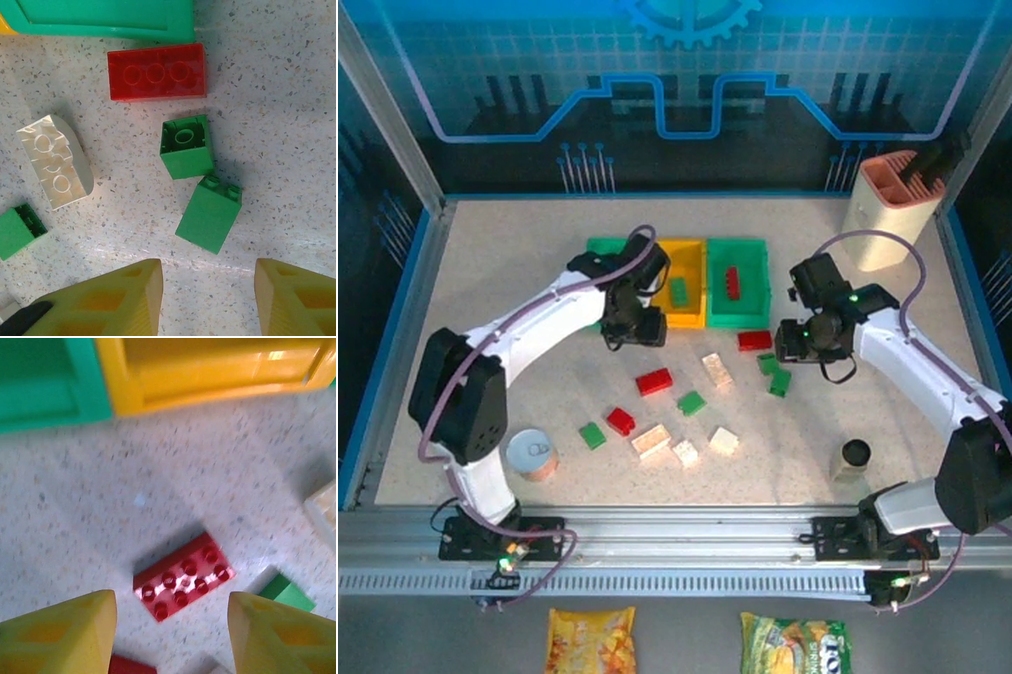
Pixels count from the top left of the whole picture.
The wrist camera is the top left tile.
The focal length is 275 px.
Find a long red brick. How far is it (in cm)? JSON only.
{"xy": [156, 71], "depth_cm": 17.9}
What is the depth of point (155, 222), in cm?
21.8
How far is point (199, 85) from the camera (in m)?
0.177
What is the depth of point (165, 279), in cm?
22.4
